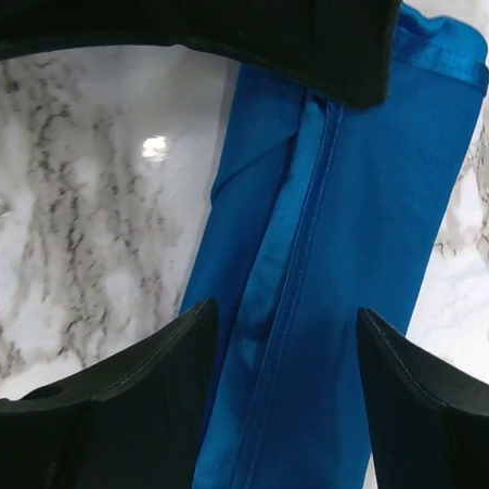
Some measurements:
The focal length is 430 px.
**aligned with the blue cloth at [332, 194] within 0.04m? Reply YES or NO.**
YES

**Advance the TCP 0.02m along its approach direction: would it remain short of the blue cloth? Reply YES or NO.**
YES

